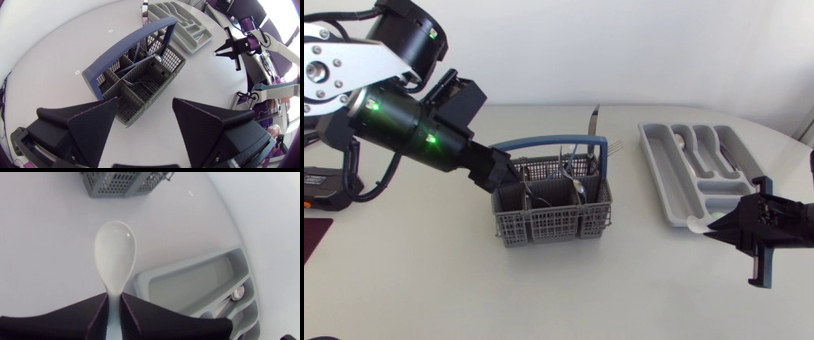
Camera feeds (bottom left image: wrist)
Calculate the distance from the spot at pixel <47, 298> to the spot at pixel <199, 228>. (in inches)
That's roughly 14.8 in.
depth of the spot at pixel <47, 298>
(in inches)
It's 6.1 in away.
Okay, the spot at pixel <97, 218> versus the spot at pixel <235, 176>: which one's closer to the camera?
The spot at pixel <97, 218> is nearer the lens.
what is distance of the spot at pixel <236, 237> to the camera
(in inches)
It's 22.3 in away.
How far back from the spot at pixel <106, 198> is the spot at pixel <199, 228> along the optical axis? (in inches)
My estimate is 5.6 in.
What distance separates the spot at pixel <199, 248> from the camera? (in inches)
Close to 14.5 in.
